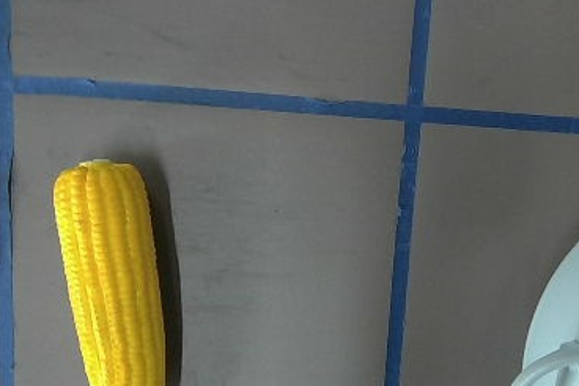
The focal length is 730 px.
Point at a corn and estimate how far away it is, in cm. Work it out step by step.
Pixel: (99, 199)
Endpoints: (75, 320), (159, 308)
Size in pixels = sqrt((159 - 75)^2 + (320 - 308)^2) = 85 px
Real size ≈ 4.6 cm
Depth = focal length * real size / size in pixels = 730 * 4.6 / 85 = 39.5 cm
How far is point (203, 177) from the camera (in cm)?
44.0
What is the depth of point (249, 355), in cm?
46.0
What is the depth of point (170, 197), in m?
0.441
